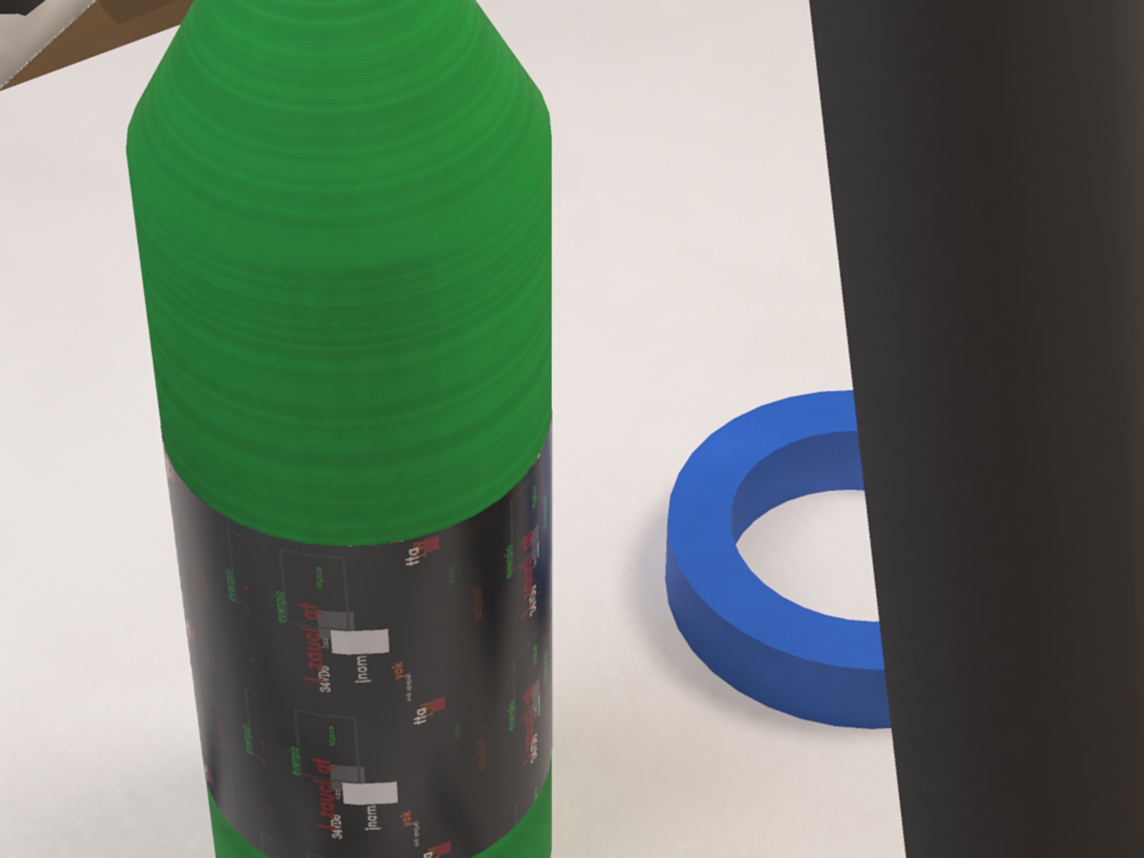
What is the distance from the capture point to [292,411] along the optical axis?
59.0cm

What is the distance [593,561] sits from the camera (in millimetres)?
829

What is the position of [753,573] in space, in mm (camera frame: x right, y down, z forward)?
(50, 40, 792)

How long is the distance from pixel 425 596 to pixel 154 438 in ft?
0.841

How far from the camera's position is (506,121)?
1.892ft

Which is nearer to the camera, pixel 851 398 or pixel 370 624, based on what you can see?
pixel 370 624

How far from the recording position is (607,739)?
2.558 ft

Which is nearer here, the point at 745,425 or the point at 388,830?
the point at 388,830

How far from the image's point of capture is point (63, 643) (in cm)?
80.5

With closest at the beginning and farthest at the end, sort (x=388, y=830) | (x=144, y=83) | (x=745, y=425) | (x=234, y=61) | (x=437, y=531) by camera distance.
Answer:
1. (x=234, y=61)
2. (x=437, y=531)
3. (x=388, y=830)
4. (x=745, y=425)
5. (x=144, y=83)

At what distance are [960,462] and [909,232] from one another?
0.121 feet

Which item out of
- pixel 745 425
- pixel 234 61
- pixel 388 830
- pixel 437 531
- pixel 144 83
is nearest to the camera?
pixel 234 61

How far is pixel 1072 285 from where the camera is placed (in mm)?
360

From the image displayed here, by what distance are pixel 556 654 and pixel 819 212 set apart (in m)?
0.216

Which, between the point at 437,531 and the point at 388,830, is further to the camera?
the point at 388,830

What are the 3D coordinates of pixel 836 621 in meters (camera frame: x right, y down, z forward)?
(0.072, 0.052, 0.779)

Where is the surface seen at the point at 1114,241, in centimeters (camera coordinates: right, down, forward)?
(6.8, -2.3, 36.0)

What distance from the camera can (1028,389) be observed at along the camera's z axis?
368 millimetres

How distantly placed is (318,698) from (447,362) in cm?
10.2

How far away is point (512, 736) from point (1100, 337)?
337 millimetres

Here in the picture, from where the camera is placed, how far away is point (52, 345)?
897mm

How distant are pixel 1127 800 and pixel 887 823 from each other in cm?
34.2

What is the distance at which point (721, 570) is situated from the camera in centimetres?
79.3
